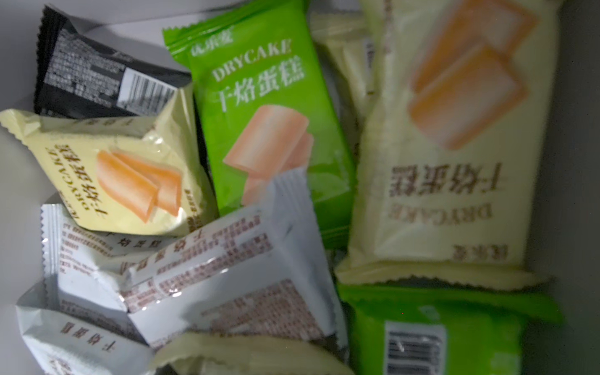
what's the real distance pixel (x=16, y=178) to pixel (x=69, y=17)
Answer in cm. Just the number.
7.0
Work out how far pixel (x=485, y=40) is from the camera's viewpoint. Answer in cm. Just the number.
7.5
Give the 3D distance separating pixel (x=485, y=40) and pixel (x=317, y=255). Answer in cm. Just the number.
6.3
